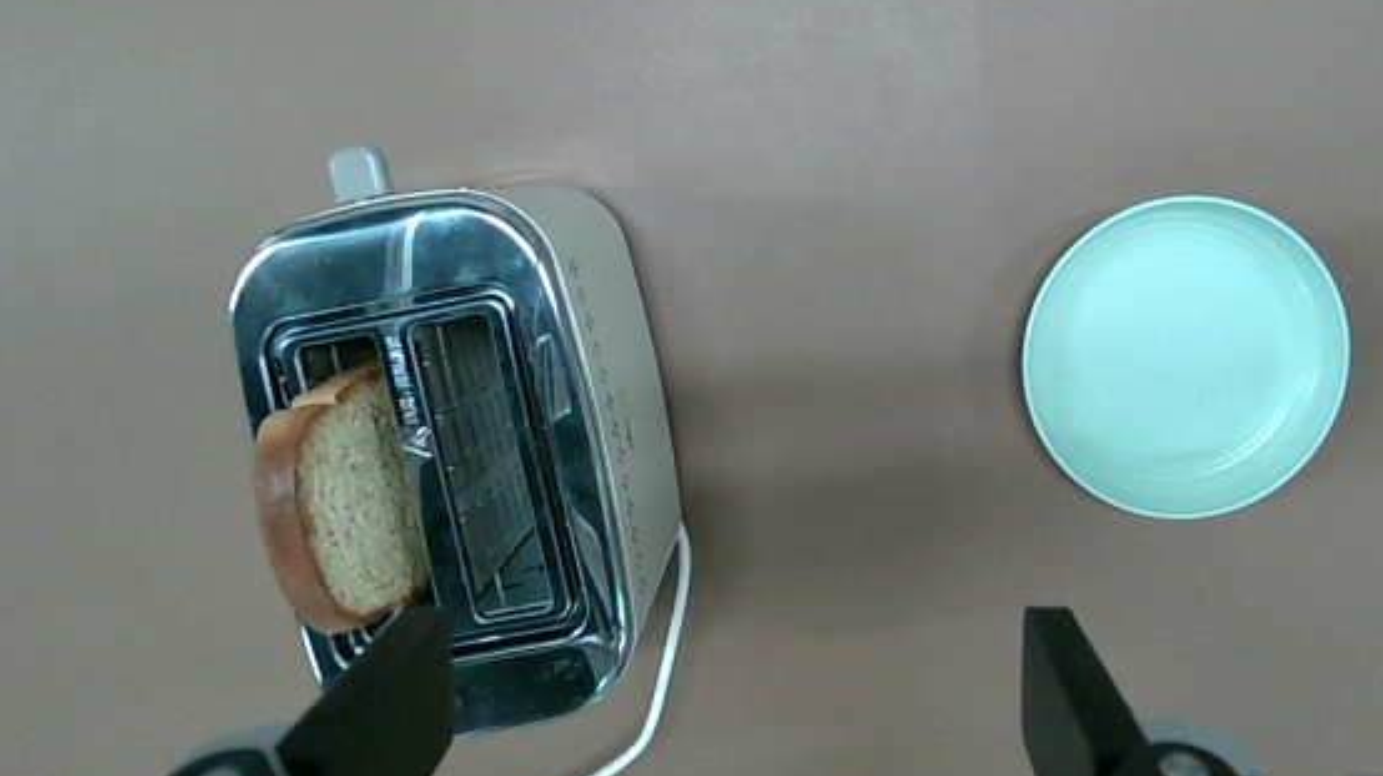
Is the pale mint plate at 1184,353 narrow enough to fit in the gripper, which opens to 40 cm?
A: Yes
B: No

A

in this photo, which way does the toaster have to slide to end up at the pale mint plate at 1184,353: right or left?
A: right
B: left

A

